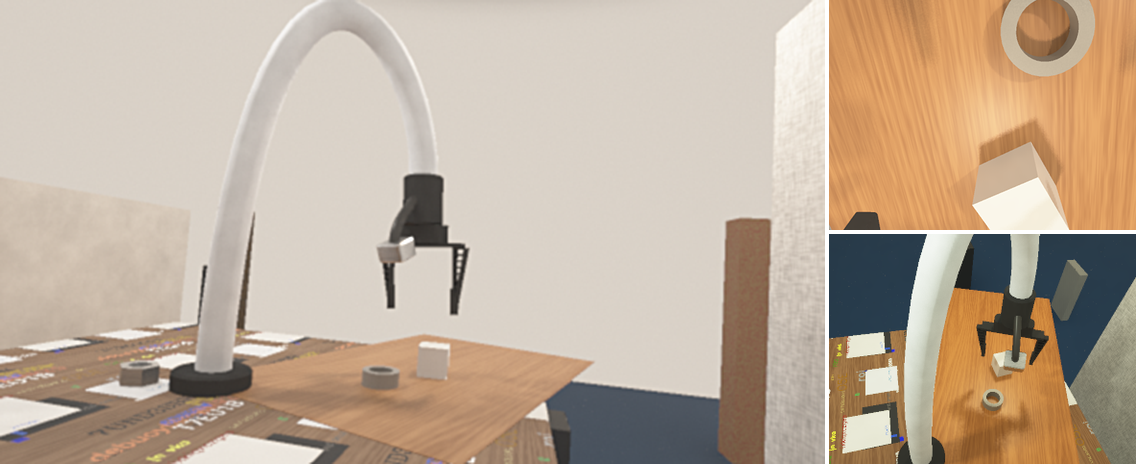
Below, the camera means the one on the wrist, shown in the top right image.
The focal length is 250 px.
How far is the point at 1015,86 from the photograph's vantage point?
16.2 centimetres

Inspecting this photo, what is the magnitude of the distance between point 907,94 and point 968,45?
5.3cm

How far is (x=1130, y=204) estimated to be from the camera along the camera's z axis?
188 millimetres

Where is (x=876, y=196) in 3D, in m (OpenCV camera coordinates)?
(-0.085, 0.065, 0.205)

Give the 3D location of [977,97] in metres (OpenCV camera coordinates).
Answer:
(-0.004, -0.012, 0.167)

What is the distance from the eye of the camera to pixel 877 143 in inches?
7.34

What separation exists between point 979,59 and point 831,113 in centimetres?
11.2

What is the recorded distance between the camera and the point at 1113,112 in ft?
0.536

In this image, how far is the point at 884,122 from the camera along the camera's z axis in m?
0.180

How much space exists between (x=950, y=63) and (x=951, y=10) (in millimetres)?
31

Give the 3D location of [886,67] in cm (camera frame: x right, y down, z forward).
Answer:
(-6.2, -3.1, 16.5)

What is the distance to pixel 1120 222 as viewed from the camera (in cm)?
19.5

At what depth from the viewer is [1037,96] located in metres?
0.164

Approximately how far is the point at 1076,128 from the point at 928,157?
10.7 cm

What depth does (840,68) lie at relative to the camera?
16.8cm

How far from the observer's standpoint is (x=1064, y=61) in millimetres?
136

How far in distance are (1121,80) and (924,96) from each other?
0.413ft
